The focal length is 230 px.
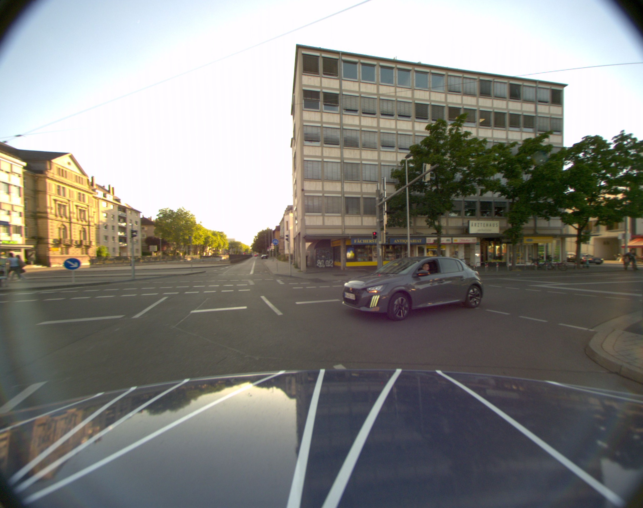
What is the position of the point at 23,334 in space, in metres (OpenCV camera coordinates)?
(-6.46, 1.67, 4.88)

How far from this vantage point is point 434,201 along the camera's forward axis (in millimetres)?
16839

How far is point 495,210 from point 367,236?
49.7 feet

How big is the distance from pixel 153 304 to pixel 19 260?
1330cm

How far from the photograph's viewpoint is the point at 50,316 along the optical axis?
6334 millimetres

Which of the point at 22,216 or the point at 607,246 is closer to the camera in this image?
the point at 22,216

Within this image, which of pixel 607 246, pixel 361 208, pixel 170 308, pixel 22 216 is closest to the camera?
pixel 170 308

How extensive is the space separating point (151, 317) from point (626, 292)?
17668mm

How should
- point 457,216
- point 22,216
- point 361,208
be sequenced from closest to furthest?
1. point 361,208
2. point 457,216
3. point 22,216

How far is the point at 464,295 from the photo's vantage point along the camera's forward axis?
5.72 m

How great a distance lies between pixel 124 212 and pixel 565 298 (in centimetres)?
8600

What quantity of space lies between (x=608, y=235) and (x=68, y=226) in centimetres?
9254

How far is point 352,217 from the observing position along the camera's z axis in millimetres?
20505

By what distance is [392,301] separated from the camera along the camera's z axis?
5275mm

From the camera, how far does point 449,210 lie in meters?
19.7

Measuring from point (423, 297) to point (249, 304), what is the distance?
5.46 m

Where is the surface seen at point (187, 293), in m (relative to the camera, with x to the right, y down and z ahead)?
(-5.94, 1.63, 9.91)

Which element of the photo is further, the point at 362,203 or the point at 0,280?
the point at 362,203

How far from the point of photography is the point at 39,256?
125ft

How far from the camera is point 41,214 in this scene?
38790 mm

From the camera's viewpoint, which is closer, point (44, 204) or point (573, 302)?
point (573, 302)

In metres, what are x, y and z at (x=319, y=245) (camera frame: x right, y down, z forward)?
(-0.31, -1.24, 24.56)

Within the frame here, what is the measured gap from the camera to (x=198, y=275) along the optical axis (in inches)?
750
